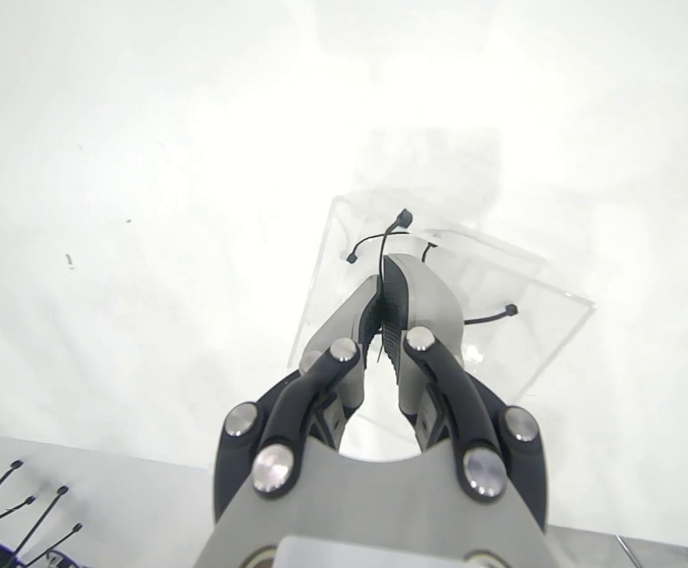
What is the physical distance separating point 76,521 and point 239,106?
4137 mm

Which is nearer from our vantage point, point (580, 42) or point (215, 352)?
point (580, 42)

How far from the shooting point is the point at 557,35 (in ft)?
0.282

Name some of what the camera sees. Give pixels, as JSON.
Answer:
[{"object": "clear plastic box", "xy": [557, 313]}, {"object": "black zip tie", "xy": [404, 218]}]

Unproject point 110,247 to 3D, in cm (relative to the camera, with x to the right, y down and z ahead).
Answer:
(-15.8, -2.6, 21.5)

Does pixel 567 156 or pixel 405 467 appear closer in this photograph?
pixel 405 467

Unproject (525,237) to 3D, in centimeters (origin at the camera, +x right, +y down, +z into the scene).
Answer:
(8.4, -2.1, 11.6)

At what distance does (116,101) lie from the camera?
16.4cm

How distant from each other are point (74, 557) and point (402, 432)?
192.70 inches

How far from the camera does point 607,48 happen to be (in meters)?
0.082

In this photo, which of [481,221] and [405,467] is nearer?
[405,467]

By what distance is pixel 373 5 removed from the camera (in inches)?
4.07

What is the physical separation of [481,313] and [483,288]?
15 millimetres

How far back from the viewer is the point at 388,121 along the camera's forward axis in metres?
0.118

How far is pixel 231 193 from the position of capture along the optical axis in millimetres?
162

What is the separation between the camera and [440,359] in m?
0.081

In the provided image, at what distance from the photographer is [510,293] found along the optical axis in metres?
0.128

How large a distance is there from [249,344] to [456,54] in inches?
7.96
